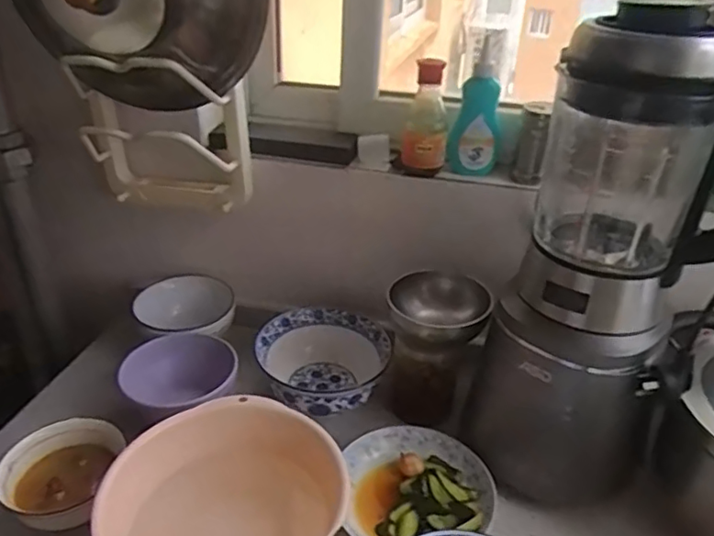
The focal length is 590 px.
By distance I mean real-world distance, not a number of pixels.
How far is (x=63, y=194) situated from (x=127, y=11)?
0.921 ft

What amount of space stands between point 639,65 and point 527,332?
277 millimetres

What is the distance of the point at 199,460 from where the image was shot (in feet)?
2.02

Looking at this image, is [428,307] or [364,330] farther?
[364,330]

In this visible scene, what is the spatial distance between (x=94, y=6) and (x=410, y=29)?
85.93 inches

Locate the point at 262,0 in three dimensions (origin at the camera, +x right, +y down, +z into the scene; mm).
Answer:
(-104, -294, 649)

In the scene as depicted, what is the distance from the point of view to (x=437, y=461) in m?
0.68

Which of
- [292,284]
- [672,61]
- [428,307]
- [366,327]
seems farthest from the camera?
[292,284]

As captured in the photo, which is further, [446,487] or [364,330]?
[364,330]

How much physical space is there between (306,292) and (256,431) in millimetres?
302

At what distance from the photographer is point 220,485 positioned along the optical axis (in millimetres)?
620

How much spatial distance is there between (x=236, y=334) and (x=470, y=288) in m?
0.36

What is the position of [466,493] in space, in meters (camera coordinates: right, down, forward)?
(0.119, 0.245, 0.640)

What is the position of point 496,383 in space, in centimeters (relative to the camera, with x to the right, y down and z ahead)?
(16.2, 13.4, 68.5)

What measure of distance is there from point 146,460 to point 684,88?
0.59 meters

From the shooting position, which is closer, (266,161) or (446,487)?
(446,487)

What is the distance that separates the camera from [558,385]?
60.0cm

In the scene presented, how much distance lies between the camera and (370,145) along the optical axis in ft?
2.51

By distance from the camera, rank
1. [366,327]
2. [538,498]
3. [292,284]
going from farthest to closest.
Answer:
[292,284] → [366,327] → [538,498]

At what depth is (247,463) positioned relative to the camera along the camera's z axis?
2.081 feet

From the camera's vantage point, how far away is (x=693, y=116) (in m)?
0.48

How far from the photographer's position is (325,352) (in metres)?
0.82

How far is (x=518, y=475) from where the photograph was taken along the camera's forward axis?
2.162 ft
